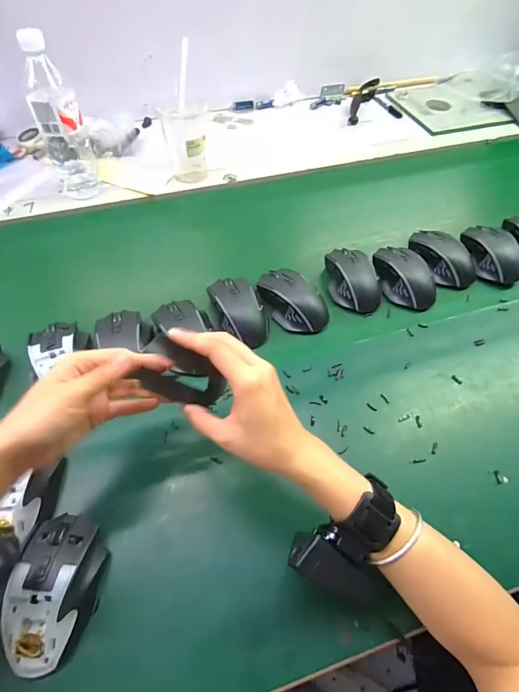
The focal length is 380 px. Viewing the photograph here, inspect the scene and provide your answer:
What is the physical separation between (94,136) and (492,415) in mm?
802

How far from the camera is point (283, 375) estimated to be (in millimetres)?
473

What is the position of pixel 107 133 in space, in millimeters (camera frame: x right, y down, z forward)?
(-294, -408, 733)

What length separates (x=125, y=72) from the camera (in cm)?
76.7

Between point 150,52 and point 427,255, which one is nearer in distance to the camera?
point 427,255

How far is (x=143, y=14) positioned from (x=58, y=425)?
81.7 cm

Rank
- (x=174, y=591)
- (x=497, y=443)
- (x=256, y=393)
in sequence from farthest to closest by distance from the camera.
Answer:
1. (x=497, y=443)
2. (x=174, y=591)
3. (x=256, y=393)

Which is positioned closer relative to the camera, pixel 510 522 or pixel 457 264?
pixel 510 522

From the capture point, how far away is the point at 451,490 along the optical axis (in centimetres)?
40.5

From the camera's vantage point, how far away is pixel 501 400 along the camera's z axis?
1.528 ft

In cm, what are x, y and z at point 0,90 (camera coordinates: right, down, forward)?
(-48.6, -47.8, 70.8)

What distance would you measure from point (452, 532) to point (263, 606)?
7.97 inches

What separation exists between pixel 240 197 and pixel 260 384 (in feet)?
2.011

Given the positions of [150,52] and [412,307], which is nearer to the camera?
[412,307]

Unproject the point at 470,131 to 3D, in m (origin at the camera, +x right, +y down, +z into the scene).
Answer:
(0.448, -0.455, 0.830)

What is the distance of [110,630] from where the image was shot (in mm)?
320

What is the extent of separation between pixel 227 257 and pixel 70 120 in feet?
1.264

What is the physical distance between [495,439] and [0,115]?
3.272ft

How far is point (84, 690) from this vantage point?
0.296m

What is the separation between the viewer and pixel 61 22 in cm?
68.4

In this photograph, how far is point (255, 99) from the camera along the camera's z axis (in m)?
0.877

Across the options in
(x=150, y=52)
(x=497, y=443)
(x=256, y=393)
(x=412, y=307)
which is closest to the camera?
(x=256, y=393)

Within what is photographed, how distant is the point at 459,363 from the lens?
1.615 feet
